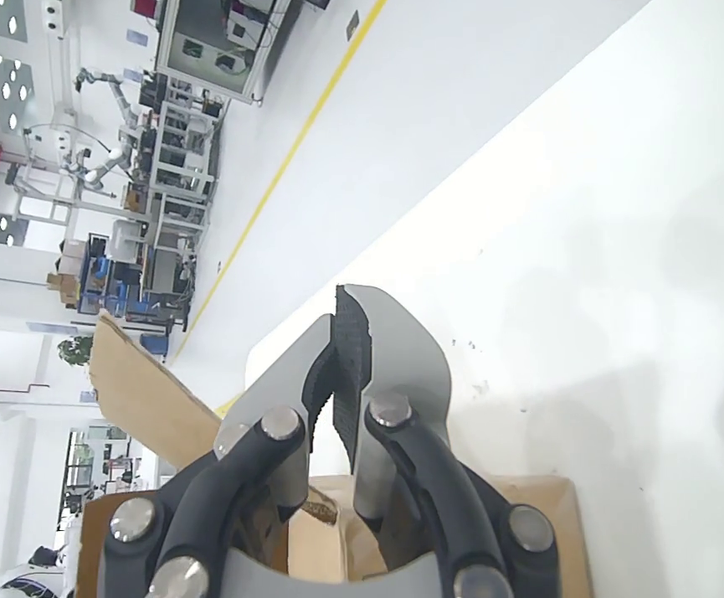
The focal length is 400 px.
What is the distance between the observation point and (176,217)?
497.4 centimetres

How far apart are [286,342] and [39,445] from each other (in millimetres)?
7547

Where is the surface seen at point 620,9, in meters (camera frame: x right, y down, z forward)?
(0.562, -0.629, 0.876)

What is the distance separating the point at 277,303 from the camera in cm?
250.3

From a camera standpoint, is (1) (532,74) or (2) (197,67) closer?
(1) (532,74)

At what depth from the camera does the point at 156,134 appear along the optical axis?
4.567 m

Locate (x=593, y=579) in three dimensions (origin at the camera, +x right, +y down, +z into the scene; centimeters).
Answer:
(13.0, 15.8, 21.4)

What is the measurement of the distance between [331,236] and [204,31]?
7.337 feet

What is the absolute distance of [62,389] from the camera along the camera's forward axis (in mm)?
6075

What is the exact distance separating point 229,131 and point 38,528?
6.275 m

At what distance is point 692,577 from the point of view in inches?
6.97

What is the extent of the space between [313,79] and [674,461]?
2.698 m

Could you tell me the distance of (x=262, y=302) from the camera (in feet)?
8.986

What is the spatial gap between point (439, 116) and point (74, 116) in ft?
21.742

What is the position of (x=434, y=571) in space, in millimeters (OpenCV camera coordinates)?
(11, 43, 60)

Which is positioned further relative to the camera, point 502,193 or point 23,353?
point 23,353

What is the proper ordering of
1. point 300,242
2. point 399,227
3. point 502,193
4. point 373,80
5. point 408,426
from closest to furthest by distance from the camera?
point 408,426, point 502,193, point 399,227, point 373,80, point 300,242

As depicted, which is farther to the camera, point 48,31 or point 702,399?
point 48,31

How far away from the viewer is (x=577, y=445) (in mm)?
237

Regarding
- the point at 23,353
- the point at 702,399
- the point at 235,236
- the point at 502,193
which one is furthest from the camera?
the point at 23,353

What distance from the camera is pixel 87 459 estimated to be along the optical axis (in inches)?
228.32

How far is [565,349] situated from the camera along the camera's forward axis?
253 millimetres

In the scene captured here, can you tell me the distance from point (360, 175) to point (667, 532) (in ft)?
5.705
